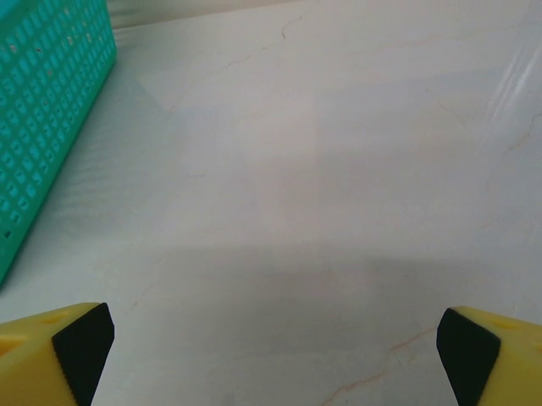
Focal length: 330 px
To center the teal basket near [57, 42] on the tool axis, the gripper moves 5.8 in left and 2.7 in up.
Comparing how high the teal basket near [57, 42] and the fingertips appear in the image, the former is higher.
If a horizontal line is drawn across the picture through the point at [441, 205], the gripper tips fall below it.
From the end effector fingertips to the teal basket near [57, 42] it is 9.6 in.
